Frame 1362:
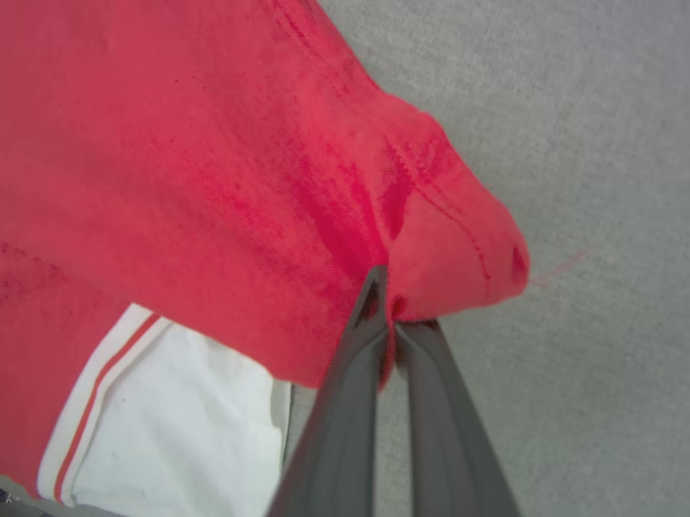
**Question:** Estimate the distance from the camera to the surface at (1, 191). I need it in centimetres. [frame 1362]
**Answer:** 17.2 centimetres

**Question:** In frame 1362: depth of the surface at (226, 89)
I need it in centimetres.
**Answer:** 16.2 centimetres

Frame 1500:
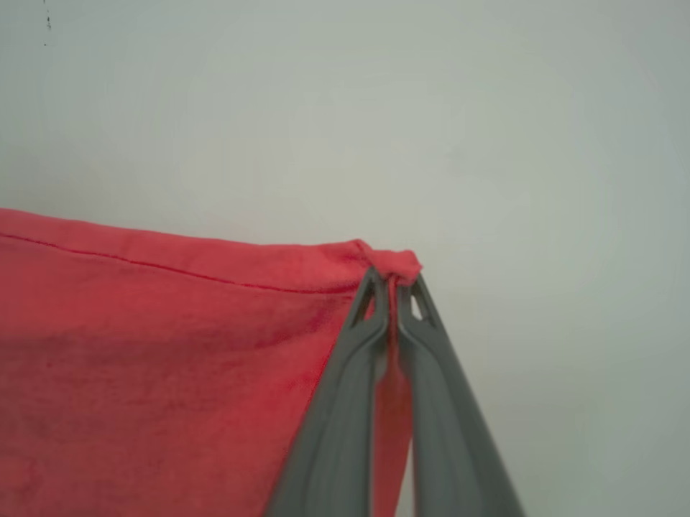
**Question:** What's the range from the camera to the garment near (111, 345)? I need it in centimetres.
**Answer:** 20.7 centimetres

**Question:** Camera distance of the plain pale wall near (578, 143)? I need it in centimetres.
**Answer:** 26.6 centimetres

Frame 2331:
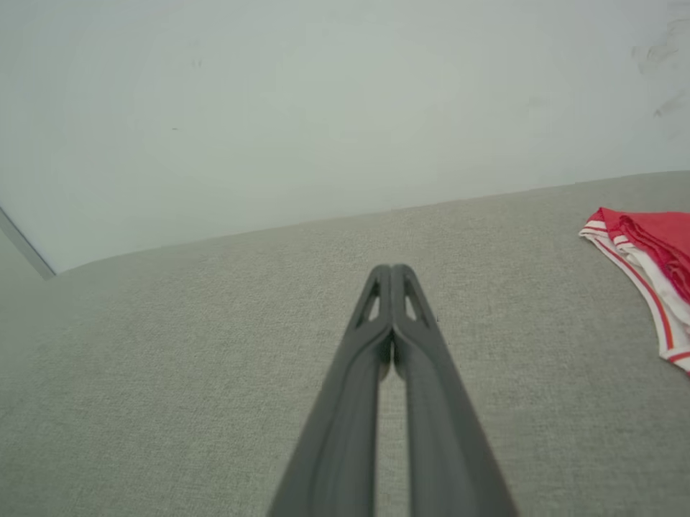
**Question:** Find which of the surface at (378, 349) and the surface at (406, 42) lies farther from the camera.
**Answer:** The surface at (406, 42)

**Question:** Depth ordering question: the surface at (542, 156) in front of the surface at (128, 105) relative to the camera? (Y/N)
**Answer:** Y

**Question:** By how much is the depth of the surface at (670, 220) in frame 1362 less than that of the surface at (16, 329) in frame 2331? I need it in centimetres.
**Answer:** 37.8 centimetres

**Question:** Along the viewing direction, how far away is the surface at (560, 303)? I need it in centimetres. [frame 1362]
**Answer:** 14.9 centimetres

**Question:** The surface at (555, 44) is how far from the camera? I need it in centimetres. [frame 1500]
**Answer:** 25.8 centimetres

